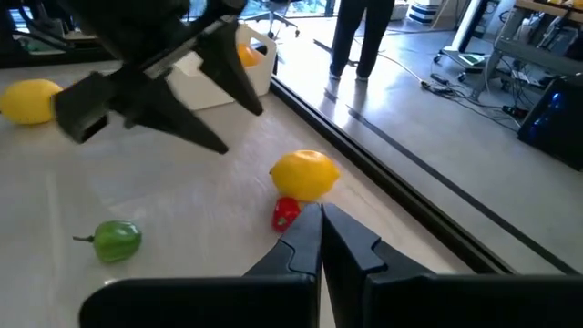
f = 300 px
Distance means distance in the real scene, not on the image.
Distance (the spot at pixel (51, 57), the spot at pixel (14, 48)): 1.8 inches.
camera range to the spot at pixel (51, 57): 19.5 inches.
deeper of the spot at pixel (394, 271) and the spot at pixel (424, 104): The spot at pixel (424, 104).
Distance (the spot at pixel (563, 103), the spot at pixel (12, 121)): 111.6 inches.
